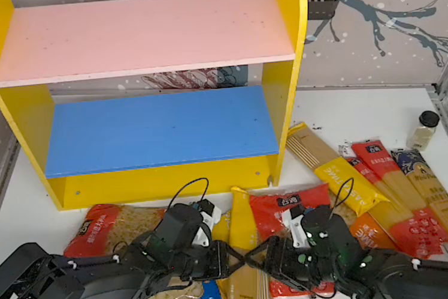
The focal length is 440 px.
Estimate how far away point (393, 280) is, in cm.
60.3
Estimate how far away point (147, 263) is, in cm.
67.5
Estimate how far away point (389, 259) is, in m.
0.65
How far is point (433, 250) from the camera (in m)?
0.86
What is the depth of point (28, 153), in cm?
82.3
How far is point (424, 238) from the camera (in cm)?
86.3
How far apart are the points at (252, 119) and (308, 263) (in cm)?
34.7
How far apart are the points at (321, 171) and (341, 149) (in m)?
0.14
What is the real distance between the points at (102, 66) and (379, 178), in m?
0.67
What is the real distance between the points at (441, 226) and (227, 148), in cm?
48.4
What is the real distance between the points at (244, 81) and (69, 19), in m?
0.59
